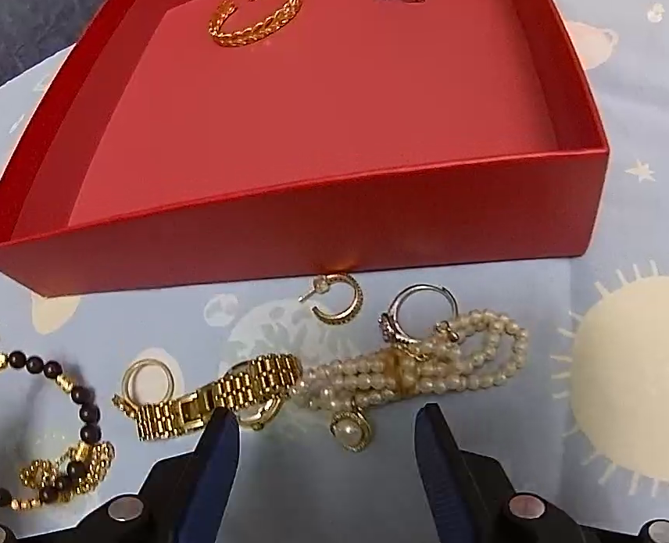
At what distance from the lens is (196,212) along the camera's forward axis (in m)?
0.134

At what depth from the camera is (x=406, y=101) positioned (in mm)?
188

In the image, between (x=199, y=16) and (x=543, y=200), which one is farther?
(x=199, y=16)

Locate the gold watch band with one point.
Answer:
(214, 397)

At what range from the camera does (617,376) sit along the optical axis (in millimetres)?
118

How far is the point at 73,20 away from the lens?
0.753 m

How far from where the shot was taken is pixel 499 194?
0.378ft

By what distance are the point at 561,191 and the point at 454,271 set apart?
0.048 m

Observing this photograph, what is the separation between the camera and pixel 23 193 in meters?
0.200

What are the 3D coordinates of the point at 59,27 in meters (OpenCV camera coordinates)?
(-0.550, -0.499, 0.766)

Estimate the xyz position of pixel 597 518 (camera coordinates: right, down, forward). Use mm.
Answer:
(71, 65, 103)

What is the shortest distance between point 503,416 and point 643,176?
0.096 metres

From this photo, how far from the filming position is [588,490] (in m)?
0.107

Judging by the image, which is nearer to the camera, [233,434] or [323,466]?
[233,434]

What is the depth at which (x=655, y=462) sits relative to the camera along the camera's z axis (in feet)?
0.338

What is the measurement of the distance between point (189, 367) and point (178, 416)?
0.062 ft

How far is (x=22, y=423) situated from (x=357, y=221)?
0.181m

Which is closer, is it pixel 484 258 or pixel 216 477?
pixel 216 477

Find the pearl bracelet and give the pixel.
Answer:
(425,369)
